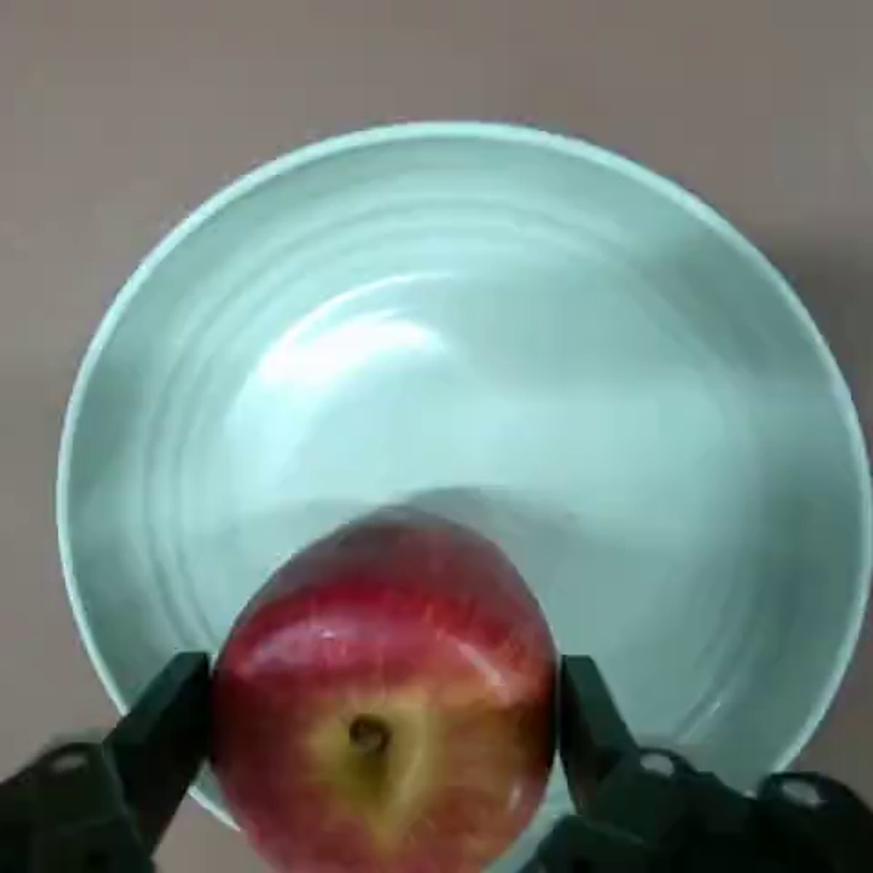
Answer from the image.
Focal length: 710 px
What direction, left or right, puts the gripper in line with the green plate at (x=459, y=364)? Use a full sentence.
Answer:
Compared with the jaws, the green plate at (x=459, y=364) is off to the right.
Am I, at my fingertips, closer than 0.06 metres to the red apple at (x=382, y=719)? (Y/N)
Answer:
Y
up or down, end-effector frame, gripper line to the green plate at (x=459, y=364), how far
Answer in m. Use a full sentence.
Answer:
In the gripper frame, the vertical correction needed to align with the green plate at (x=459, y=364) is 0.068 metres up.
